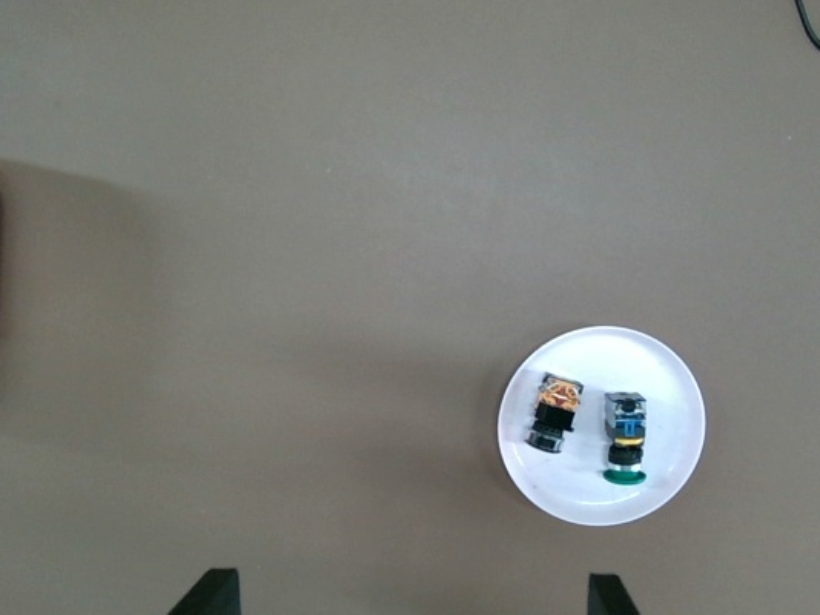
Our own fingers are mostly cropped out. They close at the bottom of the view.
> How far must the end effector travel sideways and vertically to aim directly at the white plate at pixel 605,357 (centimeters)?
14.8 to the right / 2.9 up
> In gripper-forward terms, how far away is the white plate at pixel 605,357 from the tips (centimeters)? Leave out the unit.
37.9
